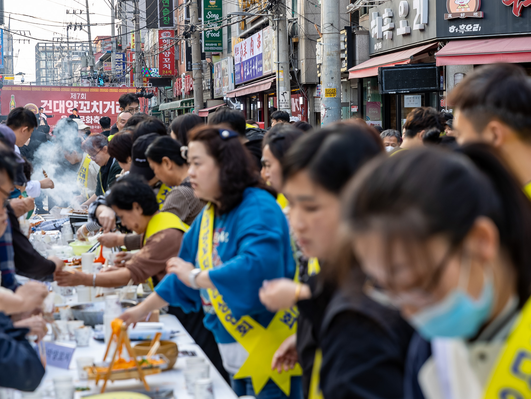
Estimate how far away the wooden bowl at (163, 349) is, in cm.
319.1
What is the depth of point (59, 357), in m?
3.227
